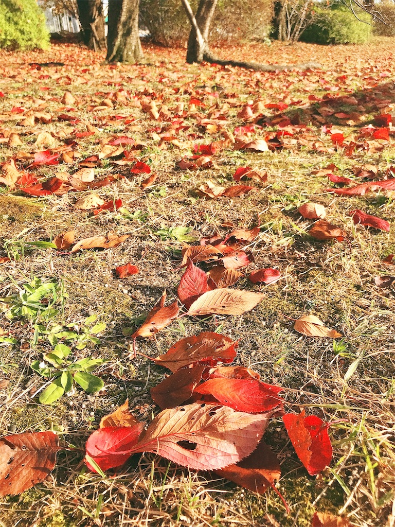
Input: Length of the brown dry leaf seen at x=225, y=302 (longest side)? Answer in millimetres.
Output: 82 mm
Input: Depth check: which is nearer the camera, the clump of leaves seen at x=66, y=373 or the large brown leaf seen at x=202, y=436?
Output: the large brown leaf
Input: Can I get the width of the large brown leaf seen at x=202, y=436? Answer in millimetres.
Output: 54 mm
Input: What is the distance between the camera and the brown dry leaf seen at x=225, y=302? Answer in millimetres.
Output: 591 mm
